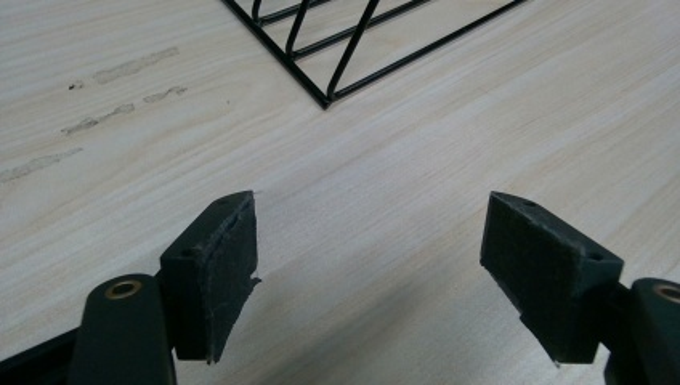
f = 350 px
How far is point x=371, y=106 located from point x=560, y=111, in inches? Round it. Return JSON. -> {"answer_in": 4}
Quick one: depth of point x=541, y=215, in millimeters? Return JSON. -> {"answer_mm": 81}
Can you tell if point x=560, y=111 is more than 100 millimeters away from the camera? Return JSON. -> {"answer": true}
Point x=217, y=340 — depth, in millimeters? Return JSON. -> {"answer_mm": 70}
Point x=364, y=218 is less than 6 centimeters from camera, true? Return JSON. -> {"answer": false}
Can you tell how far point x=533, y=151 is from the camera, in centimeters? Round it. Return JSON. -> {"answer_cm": 16}
